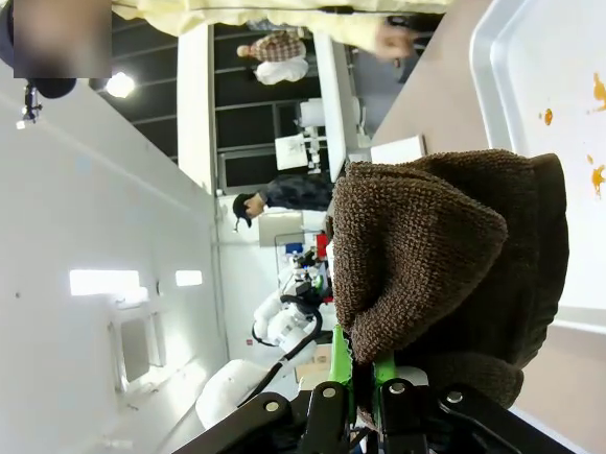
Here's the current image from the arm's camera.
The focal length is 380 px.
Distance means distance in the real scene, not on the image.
distance the spot at <192, 243> to the spot at <129, 375>: 2.51 meters
the spot at <192, 243> distance to camera: 4.97 meters
measured distance the spot at <5, 366> to the spot at <51, 243>: 0.85 meters
depth reading for the spot at <51, 243>: 1.98 meters
